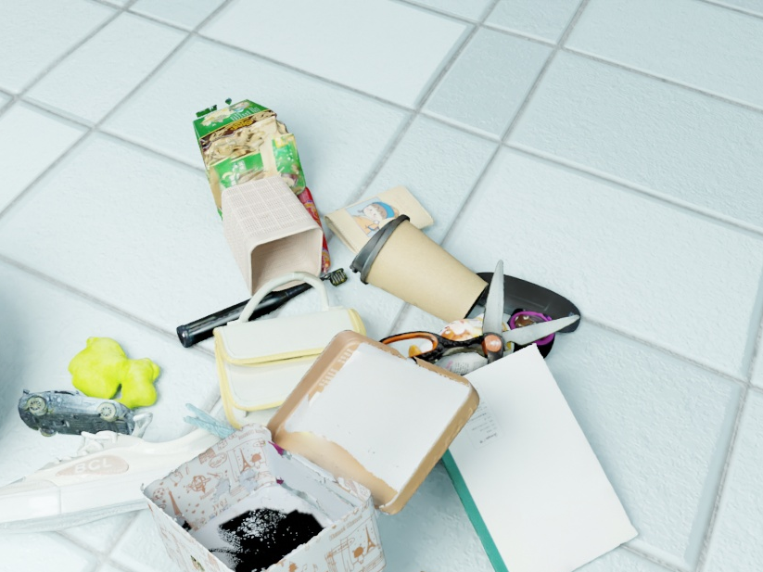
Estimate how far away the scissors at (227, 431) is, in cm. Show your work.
Edges: (186, 405), (284, 453)
Real size across the line of sight ~ 10.5 cm
Size in pixels = sqrt((284 - 186)**2 + (453 - 405)**2) = 109 px
Focal length ~ 850 px
Depth = focal length * real size / size in pixels = 850 * 10.5 / 109 = 81.9 cm
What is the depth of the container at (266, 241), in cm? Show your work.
Edges: (258, 179), (285, 275)
Real size across the line of sight ~ 11.6 cm
Size in pixels = sqrt((285 - 258)**2 + (275 - 179)**2) = 100 px
Depth = focal length * real size / size in pixels = 850 * 11.6 / 100 = 98.6 cm
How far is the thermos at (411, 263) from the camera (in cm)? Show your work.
Edges: (370, 238), (466, 317)
Real size across the line of sight ~ 14.2 cm
Size in pixels = sqrt((466 - 370)**2 + (317 - 238)**2) = 124 px
Depth = focal length * real size / size in pixels = 850 * 14.2 / 124 = 97.3 cm
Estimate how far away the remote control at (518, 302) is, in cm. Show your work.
Edges: (476, 298), (580, 322)
Real size across the line of sight ~ 12.3 cm
Size in pixels = sqrt((580 - 476)**2 + (322 - 298)**2) = 107 px
Depth = focal length * real size / size in pixels = 850 * 12.3 / 107 = 97.7 cm
